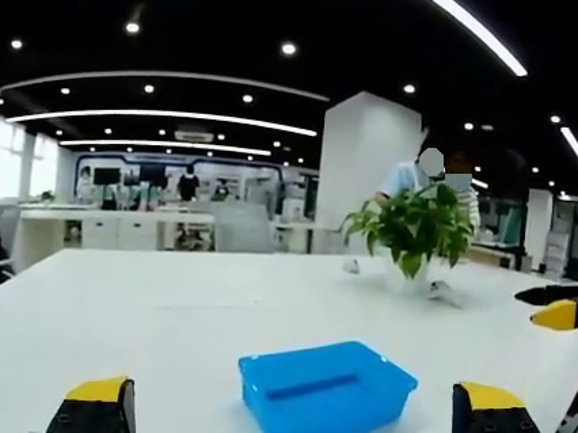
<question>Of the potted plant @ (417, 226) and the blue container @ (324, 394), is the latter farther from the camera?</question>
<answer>No.</answer>
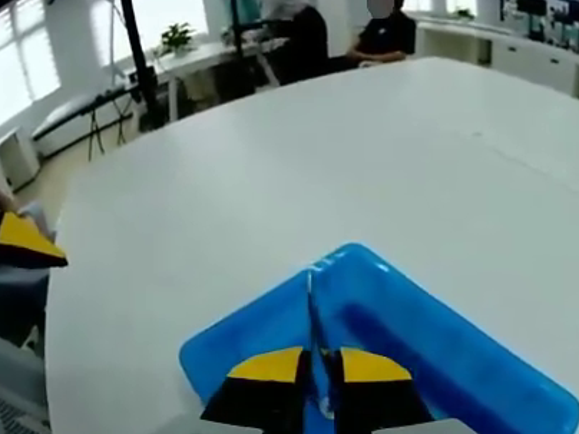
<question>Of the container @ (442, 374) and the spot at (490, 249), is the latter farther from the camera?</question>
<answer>Yes.</answer>
